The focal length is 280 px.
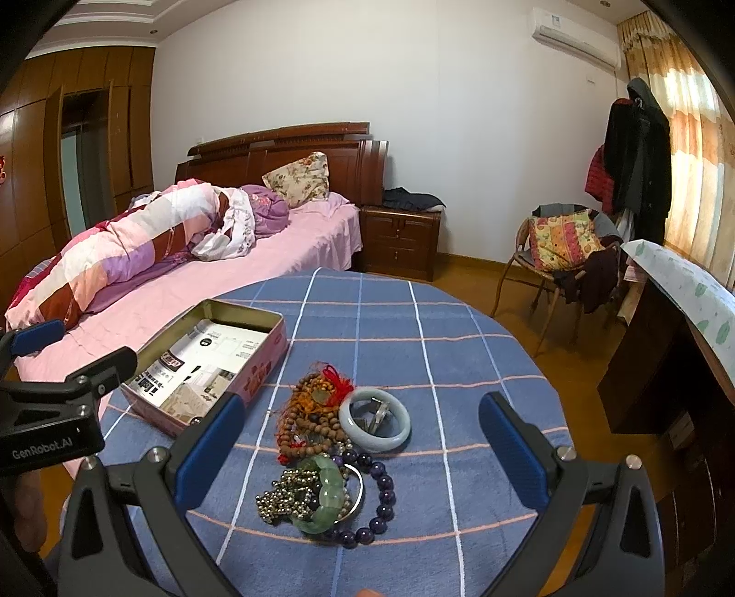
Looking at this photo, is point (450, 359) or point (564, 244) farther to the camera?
point (564, 244)

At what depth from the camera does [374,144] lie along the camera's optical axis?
171.0cm

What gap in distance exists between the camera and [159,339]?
30.8 centimetres

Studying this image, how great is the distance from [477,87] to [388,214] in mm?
1260

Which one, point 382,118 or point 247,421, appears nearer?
point 247,421

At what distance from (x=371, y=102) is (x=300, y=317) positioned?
2.022 metres

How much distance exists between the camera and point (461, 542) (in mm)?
158

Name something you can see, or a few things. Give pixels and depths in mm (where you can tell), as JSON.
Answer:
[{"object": "green bead bracelet", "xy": [324, 496]}, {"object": "pale jade bangle", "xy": [375, 420]}, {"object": "dark purple bead bracelet", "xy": [377, 496]}, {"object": "red knot", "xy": [337, 388], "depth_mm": 287}, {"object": "blue checked tablecloth", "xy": [414, 322], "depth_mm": 429}]

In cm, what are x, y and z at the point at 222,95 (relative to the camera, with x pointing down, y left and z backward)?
(-201.5, 125.3, -178.3)

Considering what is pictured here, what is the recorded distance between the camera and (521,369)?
12.90 inches

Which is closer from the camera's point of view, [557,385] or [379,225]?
[557,385]

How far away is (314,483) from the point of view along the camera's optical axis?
0.196 m

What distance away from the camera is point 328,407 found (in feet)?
0.866

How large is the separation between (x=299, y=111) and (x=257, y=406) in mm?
2325

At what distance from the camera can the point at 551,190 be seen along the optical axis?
1.661 meters

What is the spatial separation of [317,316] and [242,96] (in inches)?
99.53

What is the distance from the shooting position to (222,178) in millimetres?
2007

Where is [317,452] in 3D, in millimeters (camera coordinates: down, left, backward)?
(119, 35, -220)
